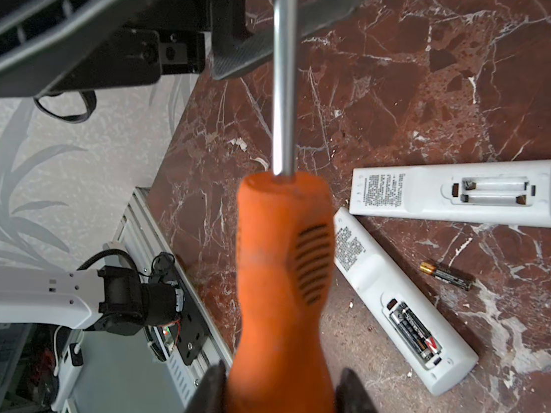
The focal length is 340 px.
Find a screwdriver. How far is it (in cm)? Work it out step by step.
Position in the image: (280, 395)
Opposite edges: (239, 187), (328, 187)
Span in pixels = 328 - 239 = 89 px
True span ≈ 1.8 cm
Depth = focal length * true span / span in pixels = 340 * 1.8 / 89 = 6.9 cm
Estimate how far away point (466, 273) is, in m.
0.301
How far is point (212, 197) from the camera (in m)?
0.581
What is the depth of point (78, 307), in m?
0.430
